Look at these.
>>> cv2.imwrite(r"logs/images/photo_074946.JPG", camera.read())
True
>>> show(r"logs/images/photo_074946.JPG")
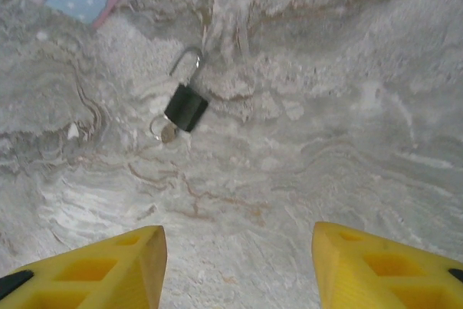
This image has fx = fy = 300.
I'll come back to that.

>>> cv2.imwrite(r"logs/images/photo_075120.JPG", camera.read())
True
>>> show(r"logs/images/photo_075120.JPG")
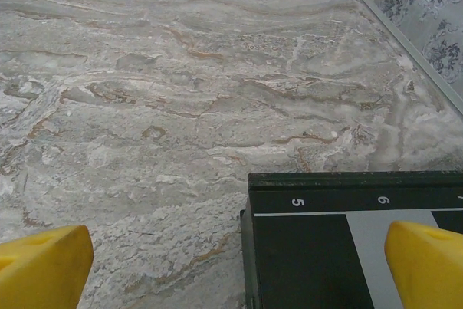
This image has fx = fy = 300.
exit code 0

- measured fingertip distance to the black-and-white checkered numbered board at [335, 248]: 48 mm
